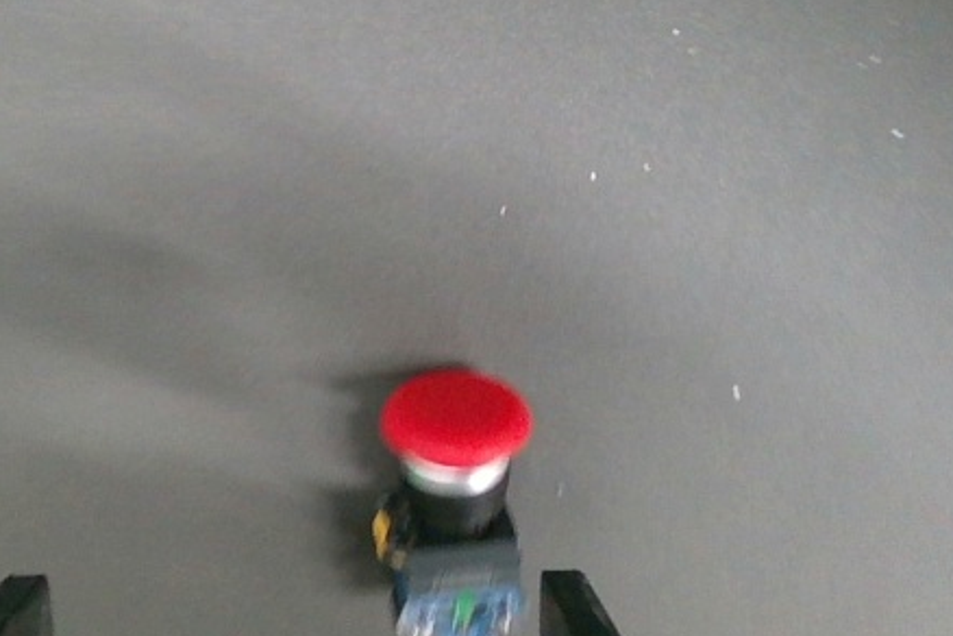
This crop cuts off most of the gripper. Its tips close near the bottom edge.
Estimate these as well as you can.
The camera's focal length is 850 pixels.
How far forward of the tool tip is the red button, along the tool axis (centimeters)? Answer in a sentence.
The forward offset of the red button from the gripper's fingertips along the tool axis is 5.5 cm.
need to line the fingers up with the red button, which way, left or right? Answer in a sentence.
Aligning the TCP with the red button requires a shift to the right.
